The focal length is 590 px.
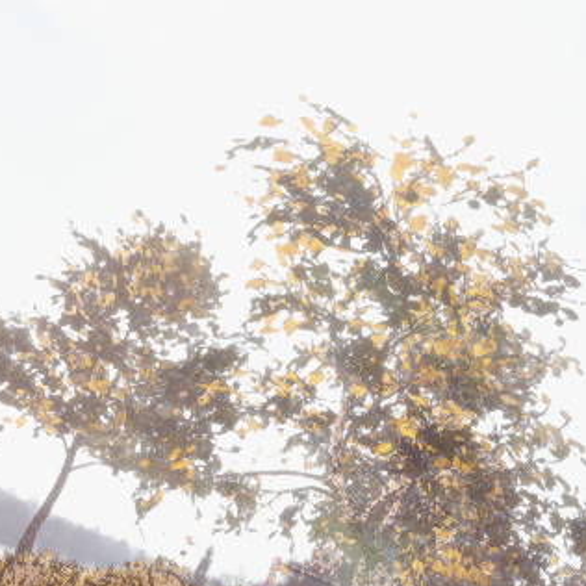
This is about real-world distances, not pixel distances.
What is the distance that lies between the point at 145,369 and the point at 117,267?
10750mm

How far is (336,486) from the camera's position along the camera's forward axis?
32.6m

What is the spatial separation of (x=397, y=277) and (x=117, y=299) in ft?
106

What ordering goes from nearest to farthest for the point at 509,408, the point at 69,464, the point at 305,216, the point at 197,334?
the point at 305,216 < the point at 509,408 < the point at 69,464 < the point at 197,334

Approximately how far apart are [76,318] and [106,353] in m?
16.7

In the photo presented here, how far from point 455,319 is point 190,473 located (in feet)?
53.1

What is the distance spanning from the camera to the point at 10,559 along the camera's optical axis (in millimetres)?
31369

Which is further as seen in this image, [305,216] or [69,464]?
[69,464]

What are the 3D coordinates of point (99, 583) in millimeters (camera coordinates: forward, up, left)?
(30563, -16218, 10827)

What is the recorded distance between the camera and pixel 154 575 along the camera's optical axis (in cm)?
3089

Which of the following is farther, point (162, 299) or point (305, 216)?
point (162, 299)

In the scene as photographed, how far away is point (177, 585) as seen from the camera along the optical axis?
31.4 metres

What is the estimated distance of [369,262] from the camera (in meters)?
26.0

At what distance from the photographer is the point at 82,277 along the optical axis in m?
52.8

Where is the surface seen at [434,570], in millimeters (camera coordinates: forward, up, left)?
(54282, -27203, -13908)

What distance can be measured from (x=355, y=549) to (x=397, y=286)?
4911 centimetres

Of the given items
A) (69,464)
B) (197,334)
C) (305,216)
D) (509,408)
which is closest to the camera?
(305,216)

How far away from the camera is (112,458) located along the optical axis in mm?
56712

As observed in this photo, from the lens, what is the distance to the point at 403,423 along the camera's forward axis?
30.5 metres

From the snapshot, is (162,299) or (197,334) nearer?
(162,299)

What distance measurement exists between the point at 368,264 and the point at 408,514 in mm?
30306

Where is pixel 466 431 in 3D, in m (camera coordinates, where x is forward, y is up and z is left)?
(27.57, -6.70, -8.24)

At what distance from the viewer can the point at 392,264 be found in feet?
87.4
